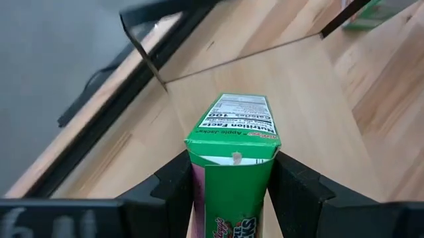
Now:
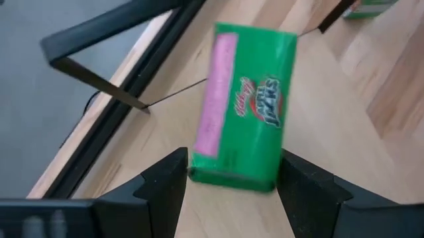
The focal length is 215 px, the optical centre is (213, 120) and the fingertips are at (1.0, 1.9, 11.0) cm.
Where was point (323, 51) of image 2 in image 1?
[321, 55]
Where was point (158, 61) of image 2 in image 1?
[177, 43]
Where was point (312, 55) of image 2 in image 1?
[311, 57]
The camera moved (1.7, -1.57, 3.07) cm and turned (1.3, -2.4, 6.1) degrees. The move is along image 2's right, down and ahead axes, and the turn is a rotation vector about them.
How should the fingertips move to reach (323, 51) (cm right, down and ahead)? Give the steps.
Match in image 1: (321, 55)
Lens distortion: small
Corrected for the turn = (321, 55) rotated by (-1.3, 2.4, -6.1) degrees = (324, 47)
Disparity in y = 47 - 51 = -4 px, too small to triangulate
Depth ~ 22.3 cm
Right of the camera ~ 11.5 cm
Down from the camera ~ -7.3 cm
Offset = (right, down, depth) - fingertips = (11.5, -7.3, 22.3) - (1.0, 1.9, 11.0) = (10.5, -9.2, 11.3) cm
If I closed now, would that point be between the fingertips? no
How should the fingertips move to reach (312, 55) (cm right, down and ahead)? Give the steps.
Match in image 1: (311, 57)
Lens distortion: small
Corrected for the turn = (311, 57) rotated by (-1.3, 2.4, -6.1) degrees = (314, 50)
Disparity in y = 50 - 55 = -5 px, too small to triangulate
Depth ~ 22.3 cm
Right of the camera ~ 10.3 cm
Down from the camera ~ -6.9 cm
Offset = (right, down, depth) - fingertips = (10.3, -6.9, 22.3) - (1.0, 1.9, 11.0) = (9.3, -8.8, 11.3) cm
If I closed now, would that point be between the fingertips? no
